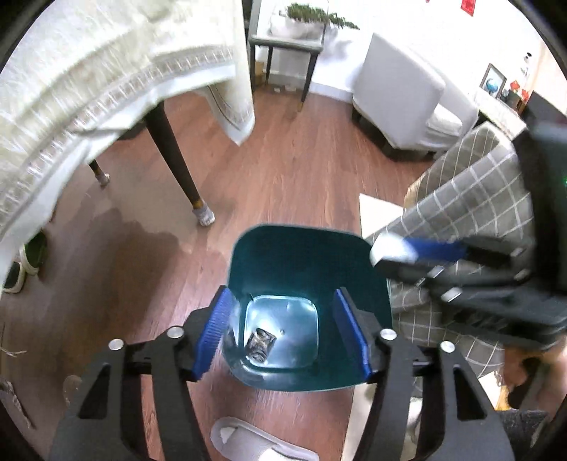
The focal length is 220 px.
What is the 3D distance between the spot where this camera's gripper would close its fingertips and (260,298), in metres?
0.417

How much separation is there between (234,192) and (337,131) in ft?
2.380

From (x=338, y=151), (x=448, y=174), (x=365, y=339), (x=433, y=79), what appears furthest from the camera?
(x=338, y=151)

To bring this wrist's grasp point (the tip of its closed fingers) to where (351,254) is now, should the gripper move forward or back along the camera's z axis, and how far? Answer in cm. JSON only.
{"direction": "forward", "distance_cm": 22.0}

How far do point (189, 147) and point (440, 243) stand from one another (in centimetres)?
94.3

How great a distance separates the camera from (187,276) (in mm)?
532

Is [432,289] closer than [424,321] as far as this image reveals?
Yes

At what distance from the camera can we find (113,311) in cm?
43.1

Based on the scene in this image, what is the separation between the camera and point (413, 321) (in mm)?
382

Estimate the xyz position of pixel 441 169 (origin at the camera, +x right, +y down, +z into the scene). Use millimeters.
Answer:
(337, -139, 359)

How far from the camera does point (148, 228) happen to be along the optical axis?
587 millimetres

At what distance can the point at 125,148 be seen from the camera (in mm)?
787

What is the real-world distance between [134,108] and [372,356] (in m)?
0.265

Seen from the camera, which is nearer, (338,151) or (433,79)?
(433,79)

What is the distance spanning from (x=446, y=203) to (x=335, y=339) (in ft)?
1.111

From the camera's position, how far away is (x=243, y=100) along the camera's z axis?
334 millimetres

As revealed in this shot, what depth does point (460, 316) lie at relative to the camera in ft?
0.235

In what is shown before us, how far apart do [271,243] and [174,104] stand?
4.242 ft

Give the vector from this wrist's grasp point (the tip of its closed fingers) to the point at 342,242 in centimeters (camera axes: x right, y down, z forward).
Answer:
(9.6, -2.4, 20.9)

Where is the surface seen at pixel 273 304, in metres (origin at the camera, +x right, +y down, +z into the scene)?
(-0.022, 0.171, 0.523)

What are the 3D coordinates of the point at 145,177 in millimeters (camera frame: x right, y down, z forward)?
(-529, -222, 699)

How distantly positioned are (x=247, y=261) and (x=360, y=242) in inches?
7.39

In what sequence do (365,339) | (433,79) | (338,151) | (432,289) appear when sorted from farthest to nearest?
(338,151)
(433,79)
(432,289)
(365,339)

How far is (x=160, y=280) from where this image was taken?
20.12 inches

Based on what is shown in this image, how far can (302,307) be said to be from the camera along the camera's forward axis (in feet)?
1.731

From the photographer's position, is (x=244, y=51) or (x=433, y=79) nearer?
(x=244, y=51)

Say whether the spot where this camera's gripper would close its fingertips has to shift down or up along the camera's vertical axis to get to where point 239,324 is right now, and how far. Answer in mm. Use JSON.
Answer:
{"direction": "down", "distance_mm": 175}
